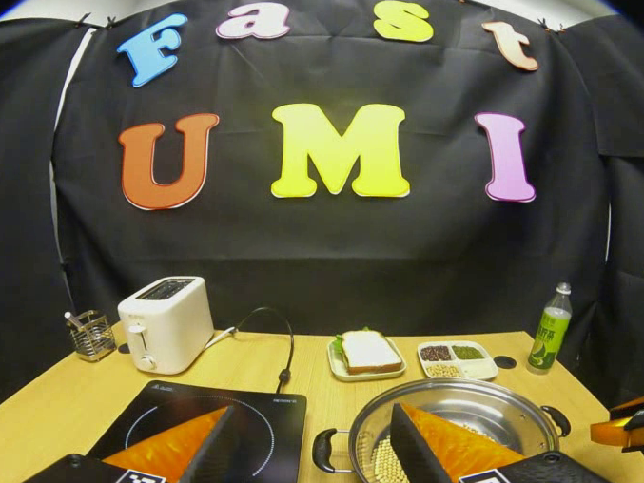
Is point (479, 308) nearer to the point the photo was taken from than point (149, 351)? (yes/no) no
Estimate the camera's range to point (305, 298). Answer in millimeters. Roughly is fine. 749
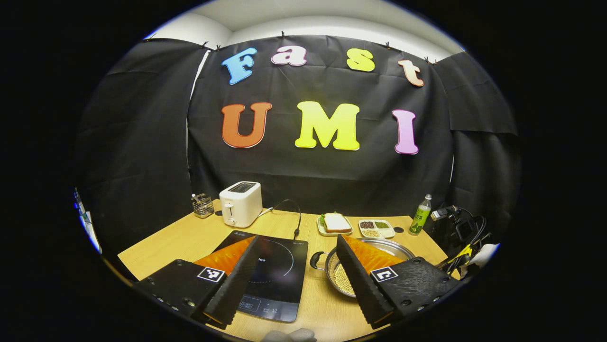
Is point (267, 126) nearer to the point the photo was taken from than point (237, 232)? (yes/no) no
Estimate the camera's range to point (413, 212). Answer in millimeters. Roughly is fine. 728
